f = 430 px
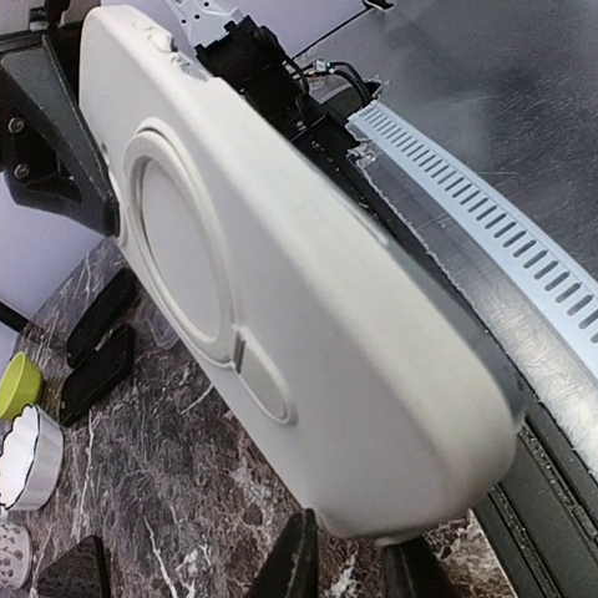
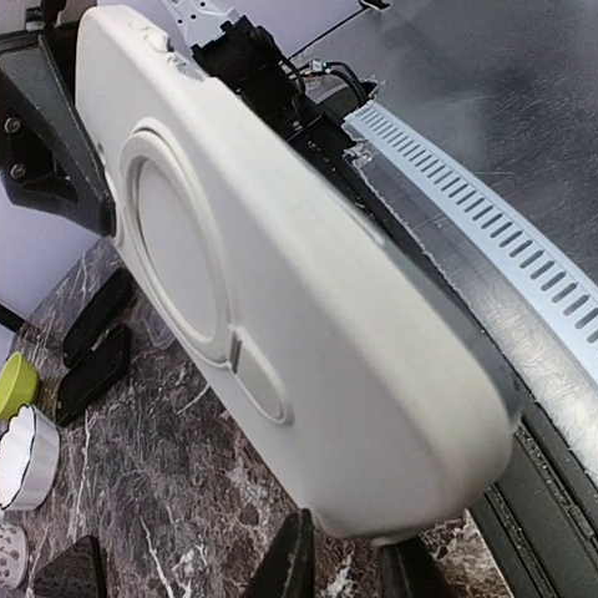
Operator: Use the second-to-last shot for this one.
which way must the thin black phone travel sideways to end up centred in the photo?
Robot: Right
